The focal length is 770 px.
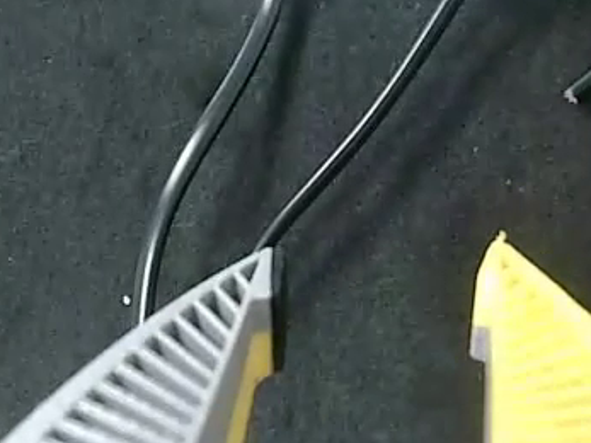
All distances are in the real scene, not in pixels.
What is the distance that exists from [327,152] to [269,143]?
0.048ft

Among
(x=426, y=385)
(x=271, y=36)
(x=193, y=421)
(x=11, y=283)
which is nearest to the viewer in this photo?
(x=193, y=421)

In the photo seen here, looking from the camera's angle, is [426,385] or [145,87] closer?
[426,385]

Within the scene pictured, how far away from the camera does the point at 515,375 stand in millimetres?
98

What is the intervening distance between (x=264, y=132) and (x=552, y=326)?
92 millimetres

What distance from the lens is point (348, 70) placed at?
173mm

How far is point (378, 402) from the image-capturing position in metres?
0.158

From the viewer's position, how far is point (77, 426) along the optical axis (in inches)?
3.61

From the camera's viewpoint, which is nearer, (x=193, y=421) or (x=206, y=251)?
(x=193, y=421)

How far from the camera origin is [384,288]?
0.161m

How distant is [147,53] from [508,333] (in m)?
0.127

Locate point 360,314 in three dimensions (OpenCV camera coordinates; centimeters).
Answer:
(1.3, 1.9, 16.2)

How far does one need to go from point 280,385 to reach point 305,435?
11 mm

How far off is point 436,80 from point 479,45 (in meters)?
0.012

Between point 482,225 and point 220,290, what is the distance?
0.208 feet

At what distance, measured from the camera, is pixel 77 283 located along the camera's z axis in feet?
0.627

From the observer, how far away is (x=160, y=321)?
108 mm

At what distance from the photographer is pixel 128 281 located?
7.31 inches

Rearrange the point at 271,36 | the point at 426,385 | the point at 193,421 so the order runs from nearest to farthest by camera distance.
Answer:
the point at 193,421, the point at 426,385, the point at 271,36

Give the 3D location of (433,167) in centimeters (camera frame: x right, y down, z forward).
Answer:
(2.9, -1.1, 16.2)

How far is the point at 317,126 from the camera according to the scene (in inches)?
6.84

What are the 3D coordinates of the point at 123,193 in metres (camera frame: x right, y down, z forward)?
(-0.042, -0.007, 0.191)
